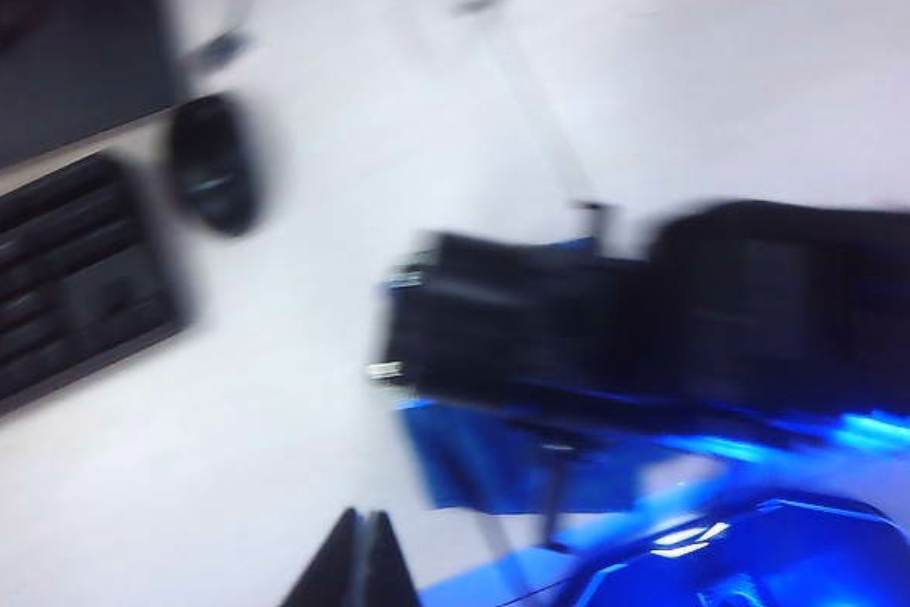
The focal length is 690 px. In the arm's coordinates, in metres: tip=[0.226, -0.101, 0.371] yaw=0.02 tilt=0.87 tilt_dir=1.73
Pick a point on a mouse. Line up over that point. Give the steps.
Mouse: at (216, 161)
Spot straight below the gripper: (503, 502)
Error right in the picture ≈ -0.190 m
Error up in the picture ≈ 0.213 m
Picture right, in the arm's axes = (cos(yaw), sin(yaw)) = (cos(0.02), sin(0.02)) = (1.000, 0.020)
Picture up, in the arm's axes = (-sin(yaw), cos(yaw)) = (-0.020, 1.000)
Move = error right × picture right + error up × picture up = -0.190 × (1.000, 0.020) + 0.213 × (-0.020, 1.000) = (-0.194, 0.209) m
Target = tip + move = (0.226, -0.101) + (-0.194, 0.209) = (0.032, 0.108) m
Length of the move = √((-0.194)² + 0.209²) = 0.285 m
Lined up before moving (within 0.02 m)? 0.285 ≥ 0.02, so no
